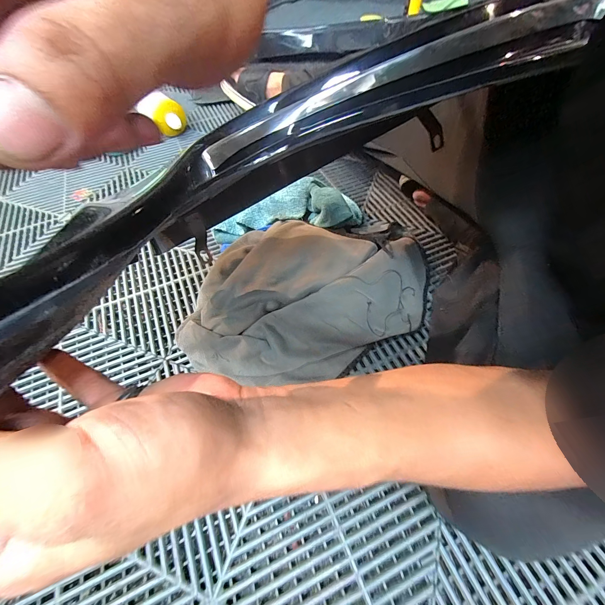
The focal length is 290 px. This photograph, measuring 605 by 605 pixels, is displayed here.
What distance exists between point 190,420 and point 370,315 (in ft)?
1.104

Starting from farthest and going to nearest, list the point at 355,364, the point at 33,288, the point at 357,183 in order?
the point at 357,183 > the point at 355,364 > the point at 33,288

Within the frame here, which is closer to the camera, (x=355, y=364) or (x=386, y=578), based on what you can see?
(x=386, y=578)

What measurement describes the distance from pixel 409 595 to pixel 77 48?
1.404 ft

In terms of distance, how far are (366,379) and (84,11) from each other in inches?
7.38

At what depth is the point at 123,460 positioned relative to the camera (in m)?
0.079

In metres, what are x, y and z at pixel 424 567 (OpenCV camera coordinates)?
(0.121, 0.264, 0.286)

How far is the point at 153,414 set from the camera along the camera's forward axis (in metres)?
0.092

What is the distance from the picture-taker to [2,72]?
0.065 metres

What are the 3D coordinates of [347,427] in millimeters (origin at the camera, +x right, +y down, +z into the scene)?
(22, 62, 143)

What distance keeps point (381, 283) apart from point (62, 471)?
1.265ft

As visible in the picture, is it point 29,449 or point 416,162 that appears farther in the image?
point 416,162

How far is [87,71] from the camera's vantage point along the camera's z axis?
6.9cm

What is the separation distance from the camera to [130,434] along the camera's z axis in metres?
0.084

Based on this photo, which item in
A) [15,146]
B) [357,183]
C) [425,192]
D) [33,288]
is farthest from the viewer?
[357,183]

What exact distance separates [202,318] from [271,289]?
0.337ft

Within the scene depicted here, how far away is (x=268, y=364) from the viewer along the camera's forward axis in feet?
1.283

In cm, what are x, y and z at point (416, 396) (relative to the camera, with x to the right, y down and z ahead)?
(6.8, 5.7, 17.2)

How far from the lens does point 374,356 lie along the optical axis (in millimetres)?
421

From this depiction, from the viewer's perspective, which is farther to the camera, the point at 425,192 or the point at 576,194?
the point at 425,192

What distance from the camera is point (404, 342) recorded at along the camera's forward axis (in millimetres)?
430

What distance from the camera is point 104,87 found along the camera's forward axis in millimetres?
72

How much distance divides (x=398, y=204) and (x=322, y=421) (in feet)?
1.842
